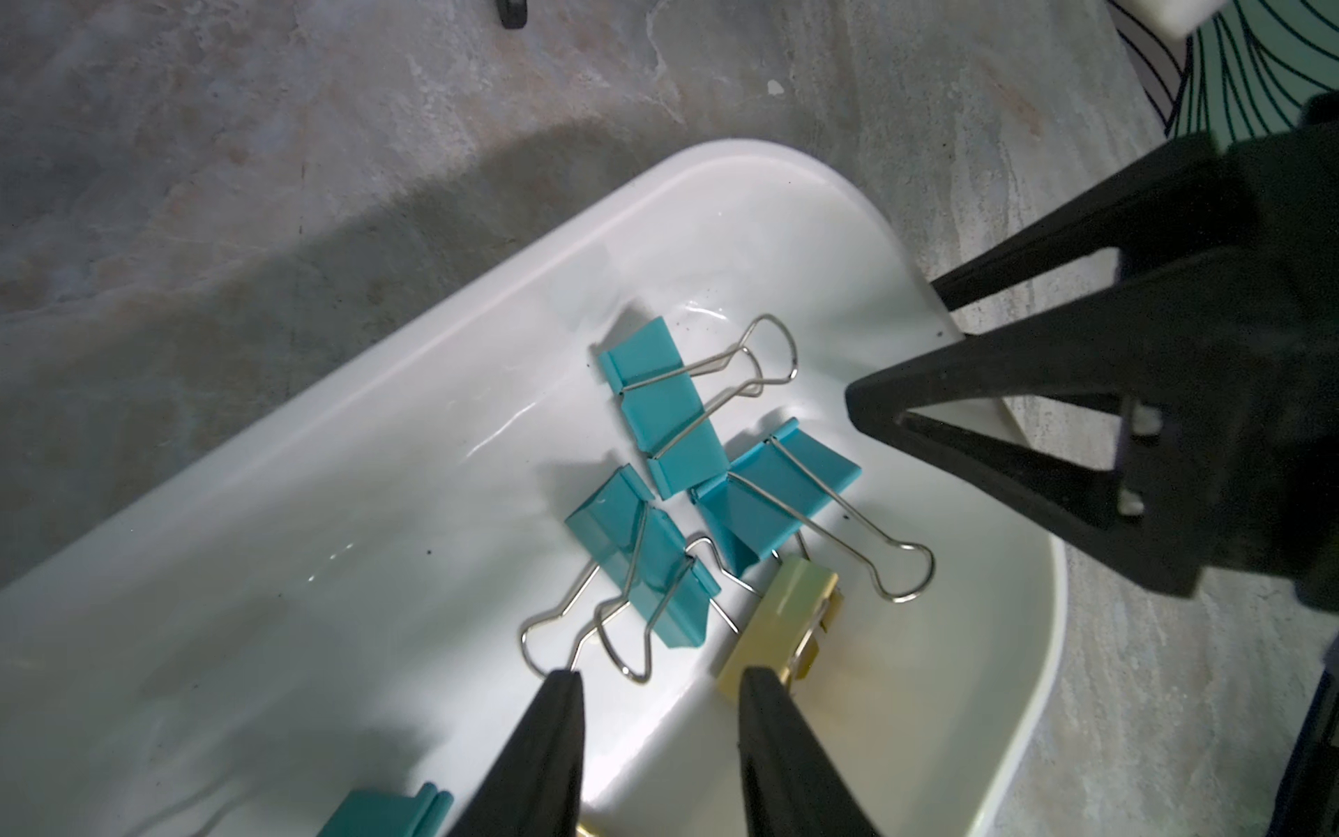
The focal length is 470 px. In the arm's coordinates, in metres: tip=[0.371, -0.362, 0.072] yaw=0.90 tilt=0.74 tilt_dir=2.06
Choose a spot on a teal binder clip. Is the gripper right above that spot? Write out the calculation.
Teal binder clip: at (644, 367)
Spot straight below the gripper: (600, 633)
Gap right in the picture: about 0.009 m
Gap up in the picture: about 0.077 m
Picture right, in the arm's axes = (cos(yaw), sin(yaw)) = (cos(0.90), sin(0.90)) = (0.622, 0.783)
Picture up, in the arm's axes = (-sin(yaw), cos(yaw)) = (-0.783, 0.622)
Move = gap right * picture right + gap up * picture up = 0.009 * (0.622, 0.783) + 0.077 * (-0.783, 0.622) = (-0.055, 0.055) m
Target = tip + move = (0.371, -0.362) + (-0.055, 0.055) = (0.316, -0.307) m
Length of the move = sqrt((-0.055)^2 + 0.055^2) = 0.078 m
Lined up (within 0.02 m)? 0.078 >= 0.02, so no
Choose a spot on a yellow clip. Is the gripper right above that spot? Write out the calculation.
Yellow clip: at (802, 600)
Spot straight below the gripper: (600, 633)
Gap right in the picture: about 0.067 m
Gap up in the picture: about 0.007 m
Picture right, in the arm's axes = (cos(yaw), sin(yaw)) = (cos(0.90), sin(0.90)) = (0.622, 0.783)
Picture up, in the arm's axes = (-sin(yaw), cos(yaw)) = (-0.783, 0.622)
Move = gap right * picture right + gap up * picture up = 0.067 * (0.622, 0.783) + 0.007 * (-0.783, 0.622) = (0.036, 0.057) m
Target = tip + move = (0.371, -0.362) + (0.036, 0.057) = (0.407, -0.305) m
Length of the move = sqrt(0.036^2 + 0.057^2) = 0.067 m
Lined up (within 0.02 m)? 0.067 >= 0.02, so no
